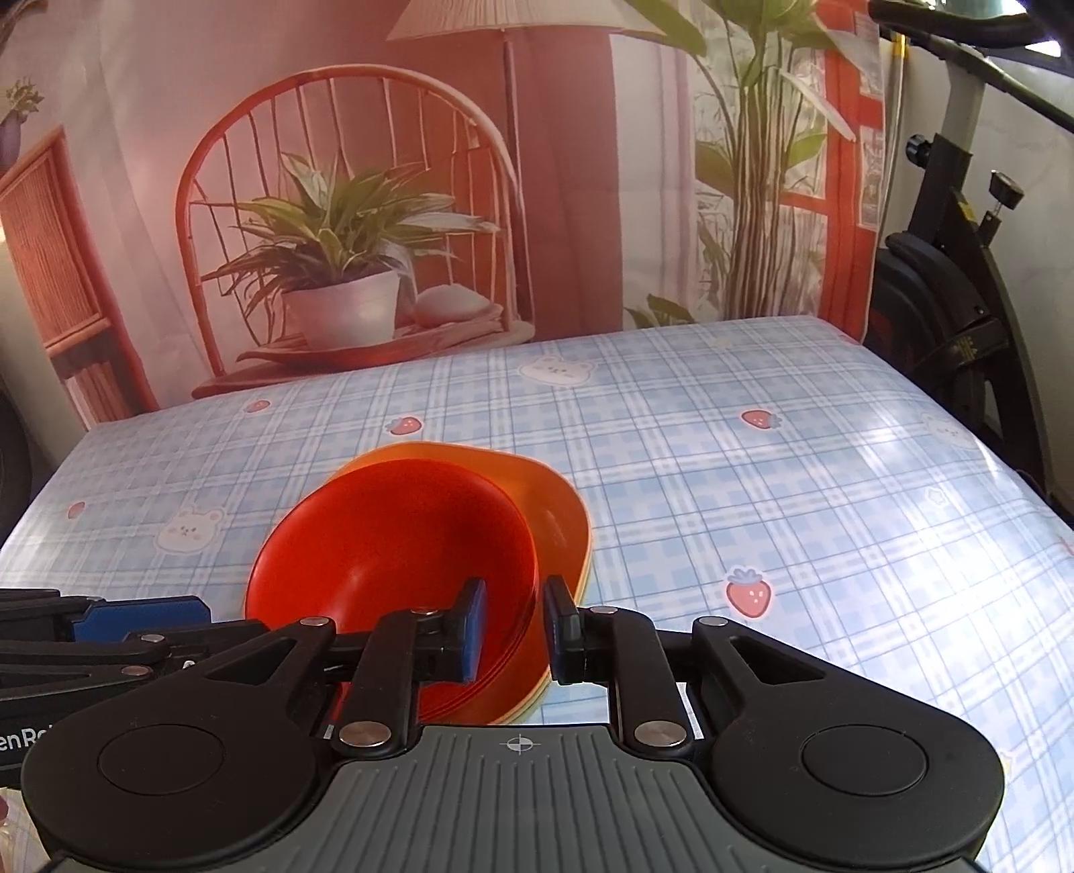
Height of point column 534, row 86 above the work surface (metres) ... 0.25
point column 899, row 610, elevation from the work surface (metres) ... 0.00
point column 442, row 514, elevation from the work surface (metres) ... 0.08
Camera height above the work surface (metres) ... 0.21
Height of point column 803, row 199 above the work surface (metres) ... 0.12
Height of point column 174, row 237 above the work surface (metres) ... 0.18
